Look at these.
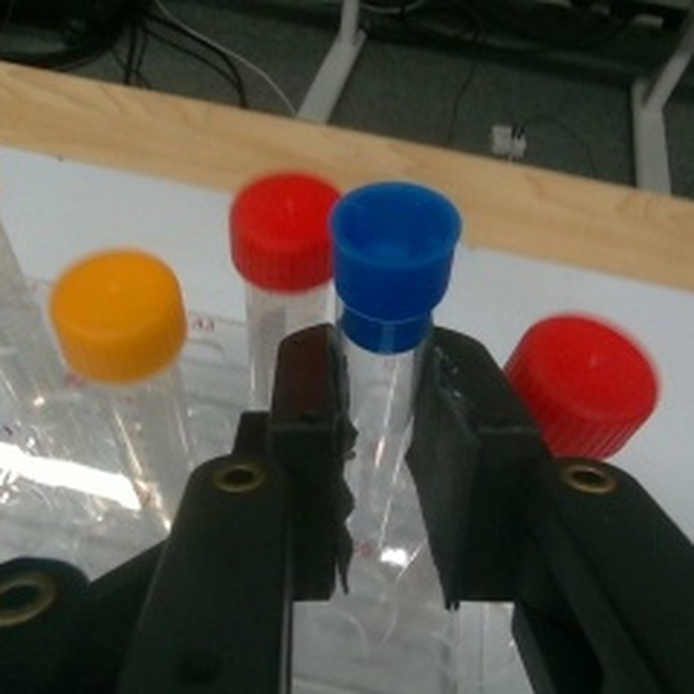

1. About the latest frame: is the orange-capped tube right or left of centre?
Left
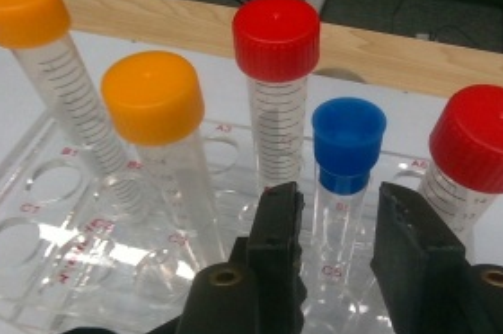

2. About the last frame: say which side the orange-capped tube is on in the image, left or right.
Left
